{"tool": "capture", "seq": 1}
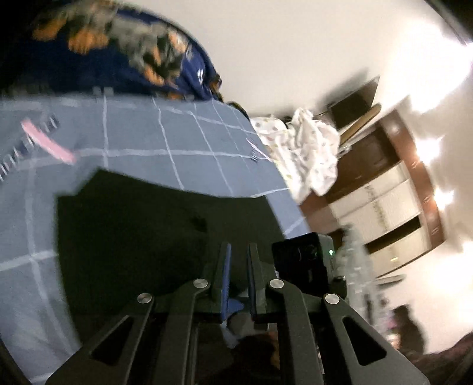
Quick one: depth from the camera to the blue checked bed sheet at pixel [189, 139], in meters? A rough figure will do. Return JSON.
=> {"value_m": 0.37}
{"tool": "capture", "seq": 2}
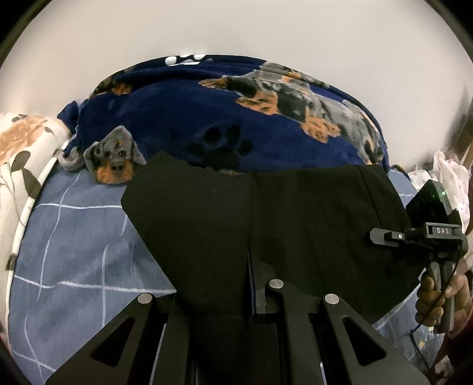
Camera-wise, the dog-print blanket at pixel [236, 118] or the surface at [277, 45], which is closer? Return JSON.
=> {"value": "dog-print blanket at pixel [236, 118]"}
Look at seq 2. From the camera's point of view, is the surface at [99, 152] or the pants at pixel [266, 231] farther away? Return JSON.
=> {"value": "surface at [99, 152]"}
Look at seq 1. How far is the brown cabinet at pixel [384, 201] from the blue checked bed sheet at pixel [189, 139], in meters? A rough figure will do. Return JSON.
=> {"value_m": 4.17}
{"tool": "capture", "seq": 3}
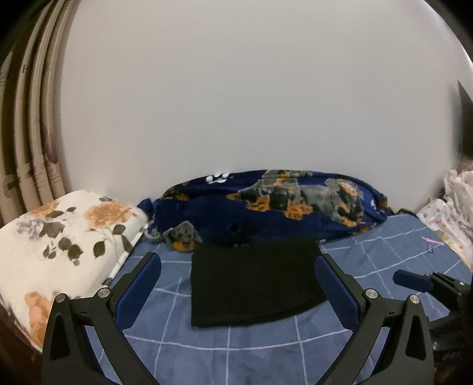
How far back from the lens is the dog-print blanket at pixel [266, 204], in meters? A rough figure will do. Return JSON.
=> {"value_m": 0.48}
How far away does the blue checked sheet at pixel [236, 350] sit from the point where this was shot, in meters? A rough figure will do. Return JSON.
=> {"value_m": 0.23}
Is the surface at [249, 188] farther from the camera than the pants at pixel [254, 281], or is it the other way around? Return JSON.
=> {"value": "surface at [249, 188]"}
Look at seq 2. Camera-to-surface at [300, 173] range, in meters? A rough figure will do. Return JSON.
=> {"value_m": 0.21}
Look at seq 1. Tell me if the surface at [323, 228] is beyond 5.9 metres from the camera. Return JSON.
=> {"value": false}
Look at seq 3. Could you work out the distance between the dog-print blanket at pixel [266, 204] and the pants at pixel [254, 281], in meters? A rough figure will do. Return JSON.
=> {"value_m": 0.20}
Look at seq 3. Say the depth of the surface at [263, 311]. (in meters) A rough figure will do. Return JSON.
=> {"value_m": 0.28}
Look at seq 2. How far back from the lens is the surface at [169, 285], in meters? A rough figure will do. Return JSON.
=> {"value_m": 0.16}
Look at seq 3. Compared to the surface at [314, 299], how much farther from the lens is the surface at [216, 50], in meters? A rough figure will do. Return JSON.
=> {"value_m": 0.14}
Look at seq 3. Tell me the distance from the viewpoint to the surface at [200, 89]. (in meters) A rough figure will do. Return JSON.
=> {"value_m": 0.49}
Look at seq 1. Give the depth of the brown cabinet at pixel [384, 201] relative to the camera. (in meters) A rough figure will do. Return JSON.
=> {"value_m": 2.96}
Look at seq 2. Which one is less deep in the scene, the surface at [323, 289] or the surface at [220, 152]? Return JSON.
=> {"value": "surface at [323, 289]"}
